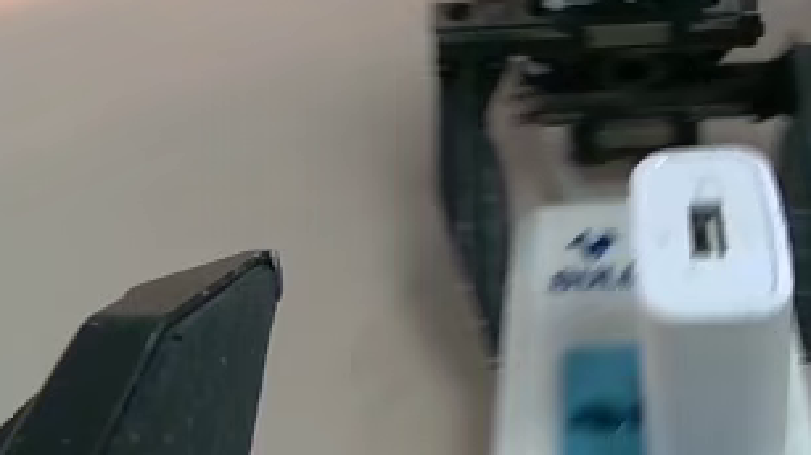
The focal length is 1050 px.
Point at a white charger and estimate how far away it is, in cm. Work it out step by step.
Position in the image: (711, 239)
Opposite edges: (644, 328), (791, 318)
Apparent size = √((791 - 644)² + (328 - 318)²) = 147 px
True size ≈ 2.2 cm
Distance from the camera = focal length · true size / apparent size = 1050 · 2.2 / 147 = 15.7 cm
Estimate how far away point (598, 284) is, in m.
0.224
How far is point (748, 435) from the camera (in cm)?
16.9
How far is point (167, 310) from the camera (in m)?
0.080
